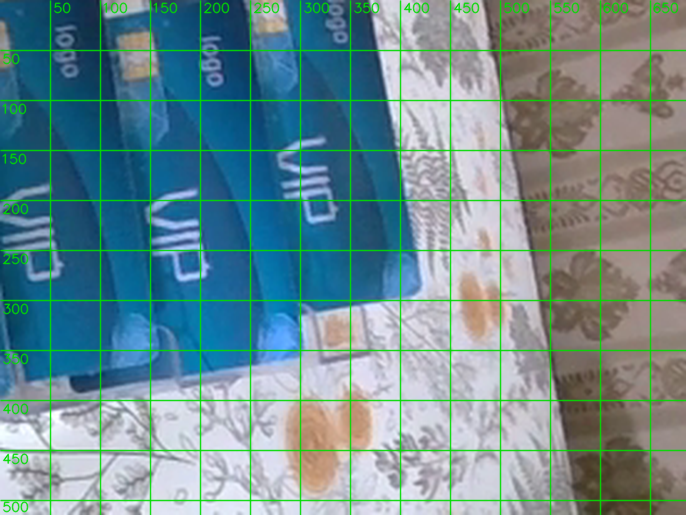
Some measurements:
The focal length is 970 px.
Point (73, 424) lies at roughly 27.8 cm from the camera.
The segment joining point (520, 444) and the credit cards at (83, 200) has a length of 45.8 cm.
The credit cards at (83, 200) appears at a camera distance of 21.0 cm.
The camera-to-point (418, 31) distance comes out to 60.1 cm.
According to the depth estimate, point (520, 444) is 61.6 cm from the camera.
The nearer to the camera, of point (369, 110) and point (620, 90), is point (369, 110).
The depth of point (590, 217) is 74.6 cm.
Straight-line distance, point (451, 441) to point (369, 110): 31.4 cm.
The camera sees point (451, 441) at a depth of 52.2 cm.
